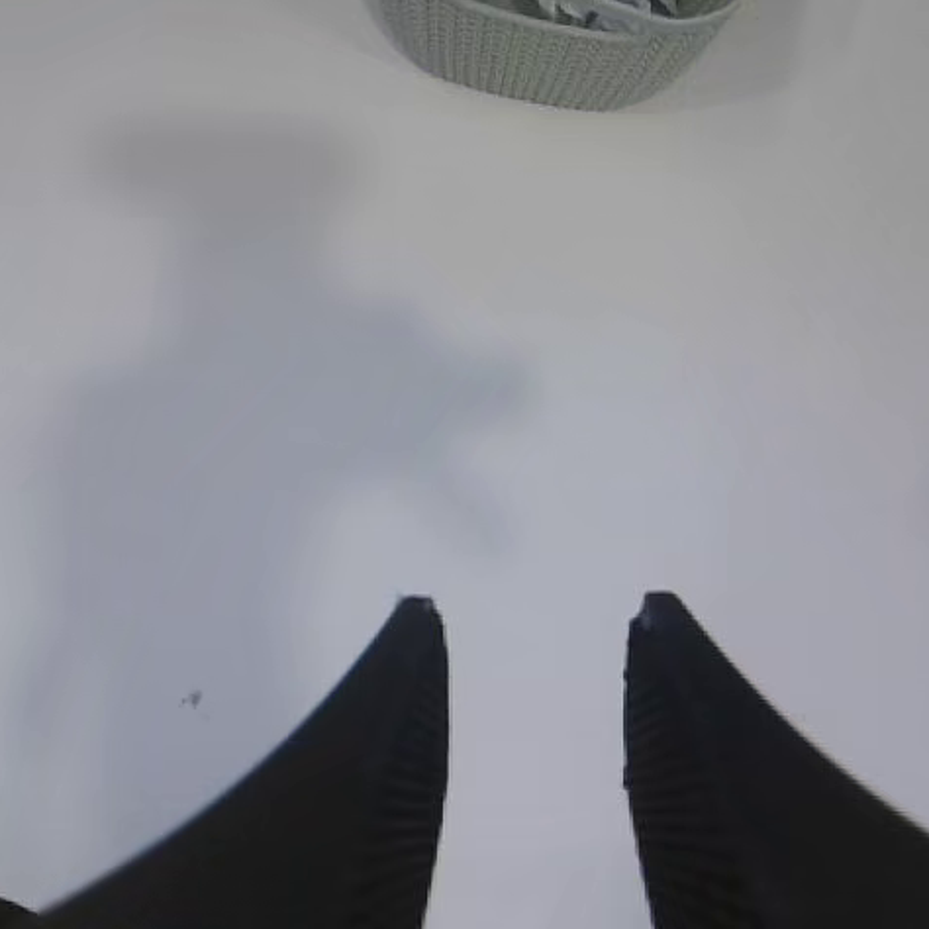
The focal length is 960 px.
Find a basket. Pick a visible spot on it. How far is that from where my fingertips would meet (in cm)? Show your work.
Where the fingertips would meet: at (533, 623), depth: about 12.1 cm
Basket: at (539, 36), depth: about 35.7 cm
Ahead = object depth - fingertip depth = 35.7 - 12.1 = 23.6 cm
Right of the fingertips: about 0.0 cm
Down from the fingertips: about -16.8 cm
Total distance = sqrt(ahead^2 + right^2 + down^2) = sqrt(23.6^2 + 0.0^2 + (-16.8)^2) = 29.0 cm
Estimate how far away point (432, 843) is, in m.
0.10
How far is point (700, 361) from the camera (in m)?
0.42
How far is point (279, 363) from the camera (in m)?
0.39
